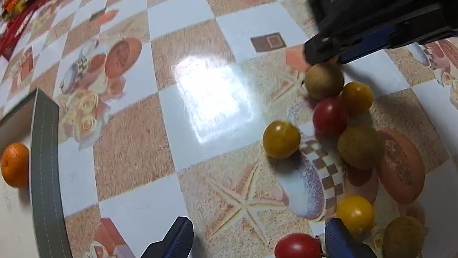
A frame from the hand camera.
(1) Give me the width of the yellow tomato at <281, 139>, please.
Solution: It's about 21 millimeters across.
(2) Report the point-to-point distance between the red cherry tomato at <298, 254> and the yellow tomato at <281, 139>.
Solution: Best guess: 61 millimeters.
(3) Estimate how far from the lens the red cherry tomato at <298, 254> is.
Solution: Its depth is about 106 millimeters.
(4) distance camera the yellow tomato at <281, 139>
Solution: Maybe 126 millimeters.
